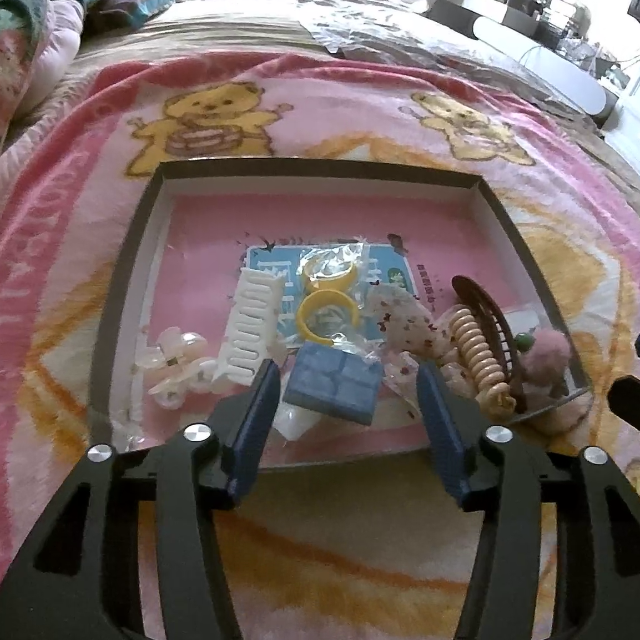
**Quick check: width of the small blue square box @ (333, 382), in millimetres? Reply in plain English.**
To fit around the small blue square box @ (333, 382), the fingers should spread 41 millimetres.

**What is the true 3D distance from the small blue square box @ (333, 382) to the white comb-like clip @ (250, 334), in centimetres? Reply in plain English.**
A string stretched from the small blue square box @ (333, 382) to the white comb-like clip @ (250, 334) would measure 5.1 centimetres.

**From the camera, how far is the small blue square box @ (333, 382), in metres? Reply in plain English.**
The small blue square box @ (333, 382) has a depth from the camera of 0.154 metres.

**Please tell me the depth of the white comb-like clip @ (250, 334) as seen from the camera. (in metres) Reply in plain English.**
The white comb-like clip @ (250, 334) appears at a camera distance of 0.171 metres.

